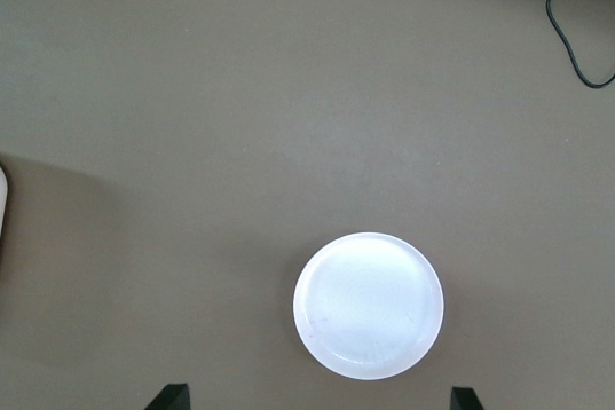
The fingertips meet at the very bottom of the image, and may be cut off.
To reach the plate seen at (369, 302), the hand has to go right.
The forward distance from the fingertips along the gripper's axis to the plate seen at (369, 302) is 15.1 inches.
